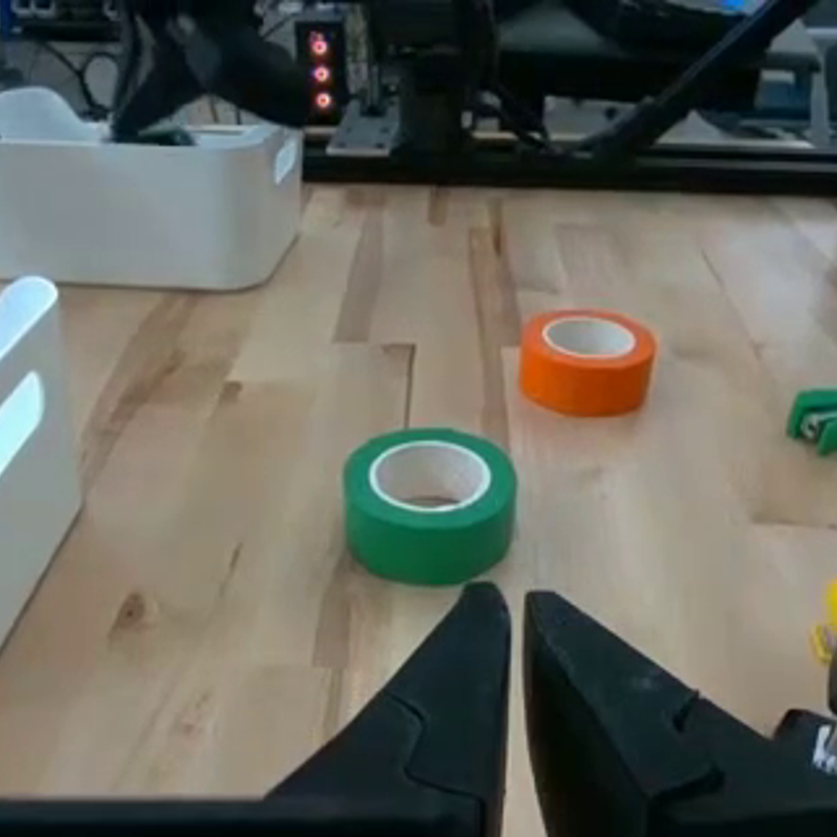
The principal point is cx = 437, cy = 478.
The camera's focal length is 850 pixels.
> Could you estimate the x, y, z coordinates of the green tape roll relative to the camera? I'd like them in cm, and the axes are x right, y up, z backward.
-0.4, 0.0, -31.7
